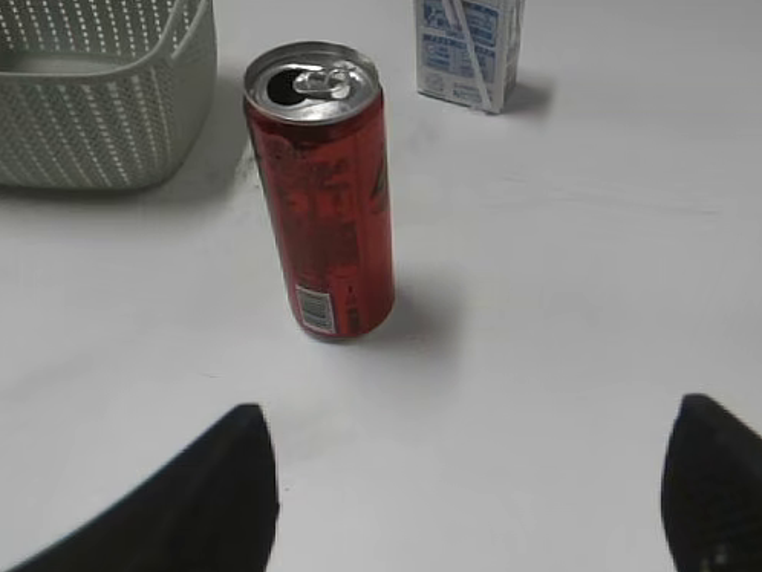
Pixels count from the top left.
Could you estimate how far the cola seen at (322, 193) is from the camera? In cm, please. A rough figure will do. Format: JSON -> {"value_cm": 30}
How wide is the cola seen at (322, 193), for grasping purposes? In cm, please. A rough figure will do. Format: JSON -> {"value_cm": 5}
